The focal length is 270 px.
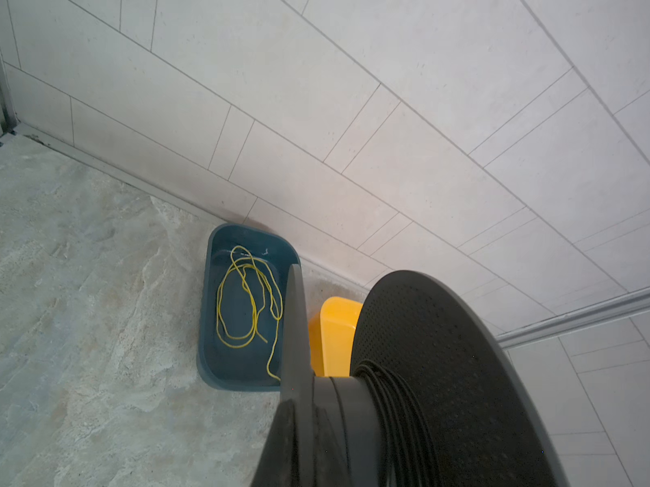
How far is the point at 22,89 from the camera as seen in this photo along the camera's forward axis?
36.5 centimetres

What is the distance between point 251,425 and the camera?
0.36 m

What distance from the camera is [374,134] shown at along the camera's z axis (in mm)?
426

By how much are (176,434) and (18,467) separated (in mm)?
143

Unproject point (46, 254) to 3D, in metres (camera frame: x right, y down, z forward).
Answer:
(-0.363, 0.013, 0.315)

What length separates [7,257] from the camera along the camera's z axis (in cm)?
28.9

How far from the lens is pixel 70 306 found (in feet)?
0.99

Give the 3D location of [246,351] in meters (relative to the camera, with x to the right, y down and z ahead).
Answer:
(-0.124, 0.158, 0.404)

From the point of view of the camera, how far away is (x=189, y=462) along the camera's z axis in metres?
0.30

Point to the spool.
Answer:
(446,358)

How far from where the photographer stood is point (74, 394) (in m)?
0.27

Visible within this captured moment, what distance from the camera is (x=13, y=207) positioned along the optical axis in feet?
1.04

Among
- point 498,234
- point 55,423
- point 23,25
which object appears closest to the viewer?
point 55,423

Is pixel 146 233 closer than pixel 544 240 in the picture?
Yes

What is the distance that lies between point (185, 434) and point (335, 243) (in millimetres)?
408

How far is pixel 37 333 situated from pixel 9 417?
0.08m

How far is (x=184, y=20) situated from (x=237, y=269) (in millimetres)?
325

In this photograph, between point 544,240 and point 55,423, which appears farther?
point 544,240
